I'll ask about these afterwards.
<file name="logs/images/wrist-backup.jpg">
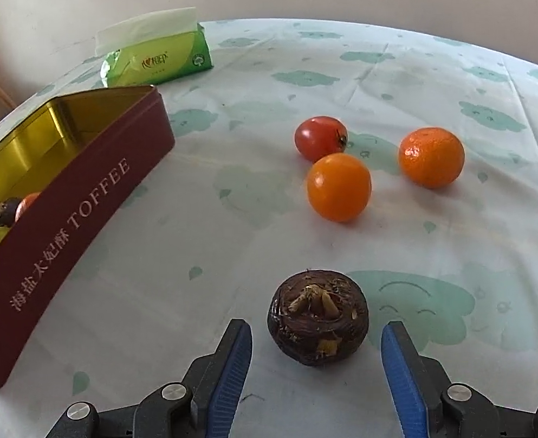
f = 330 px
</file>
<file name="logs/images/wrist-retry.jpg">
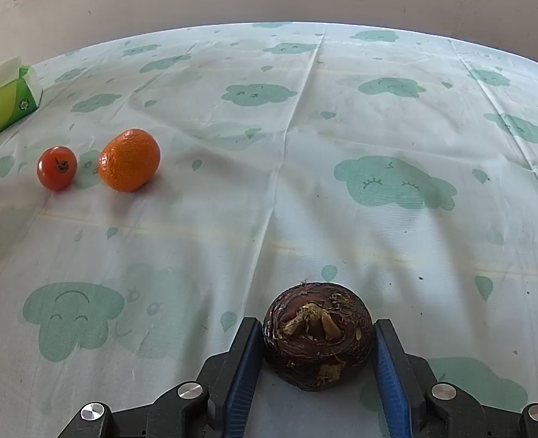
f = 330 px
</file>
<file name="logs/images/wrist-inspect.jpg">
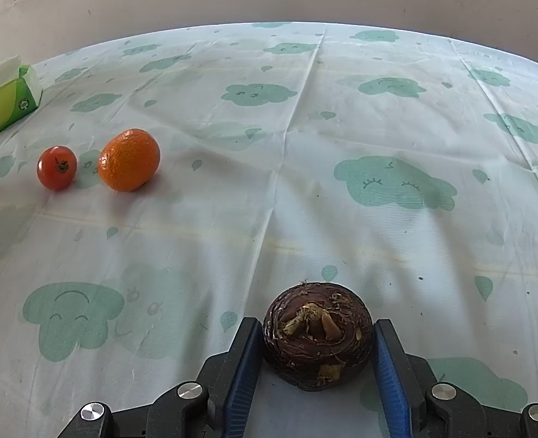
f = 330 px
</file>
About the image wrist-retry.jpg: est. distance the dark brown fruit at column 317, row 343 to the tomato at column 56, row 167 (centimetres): 20.6
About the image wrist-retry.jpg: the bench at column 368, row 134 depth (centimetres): 21.6
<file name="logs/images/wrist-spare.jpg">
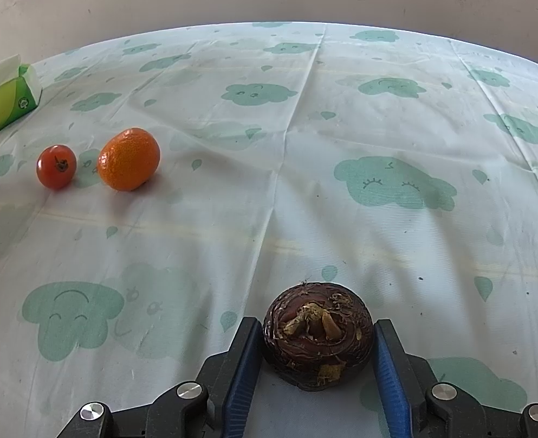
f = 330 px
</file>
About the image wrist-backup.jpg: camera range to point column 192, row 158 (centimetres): 24.2
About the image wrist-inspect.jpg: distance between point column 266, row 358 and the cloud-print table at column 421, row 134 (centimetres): 18.6
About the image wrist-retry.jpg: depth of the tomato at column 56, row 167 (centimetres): 19.7
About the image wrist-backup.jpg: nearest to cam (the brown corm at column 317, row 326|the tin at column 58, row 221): brown corm
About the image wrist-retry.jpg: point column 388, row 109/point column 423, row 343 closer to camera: point column 423, row 343
